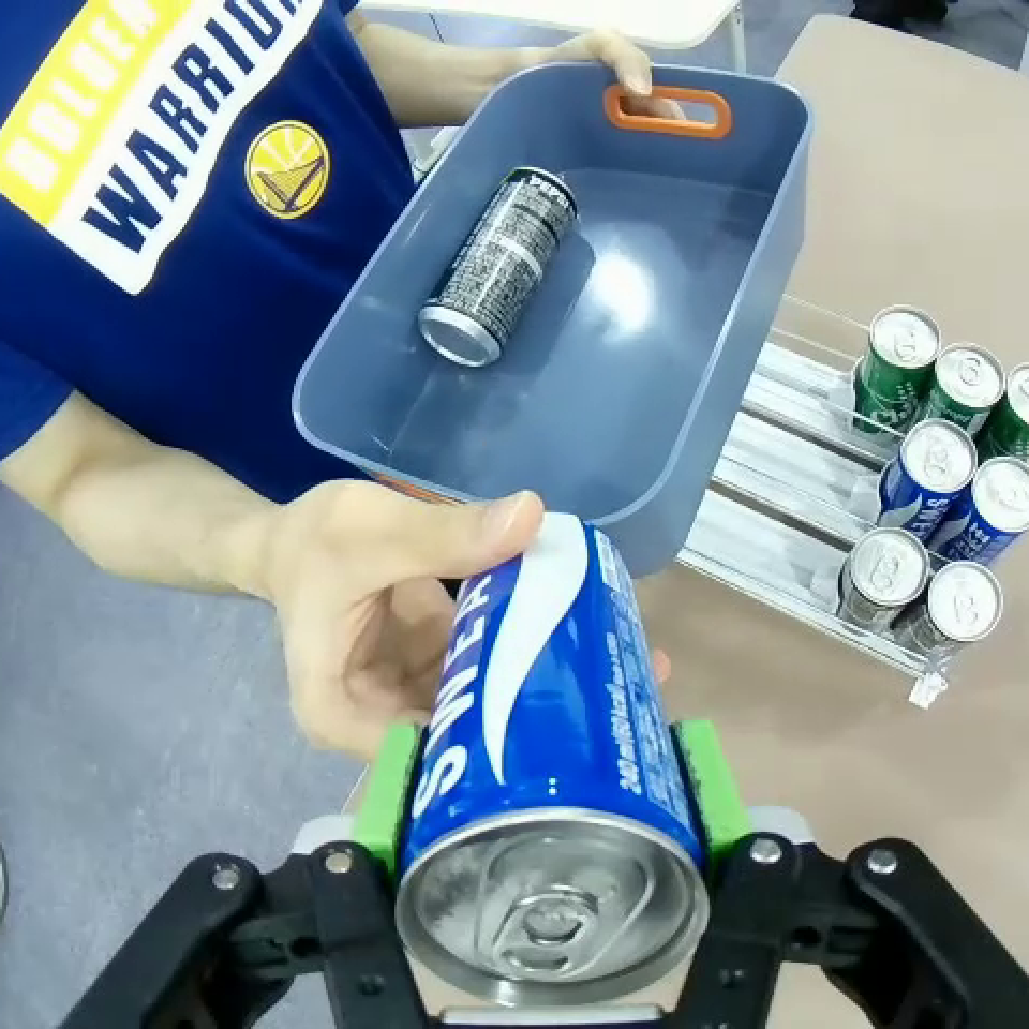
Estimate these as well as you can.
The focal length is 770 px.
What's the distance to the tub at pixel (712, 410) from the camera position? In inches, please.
13.9 inches.
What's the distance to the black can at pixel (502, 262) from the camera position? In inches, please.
17.8 inches.
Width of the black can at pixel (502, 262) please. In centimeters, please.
5.2 centimeters.
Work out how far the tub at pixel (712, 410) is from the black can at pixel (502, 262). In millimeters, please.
178 millimeters.
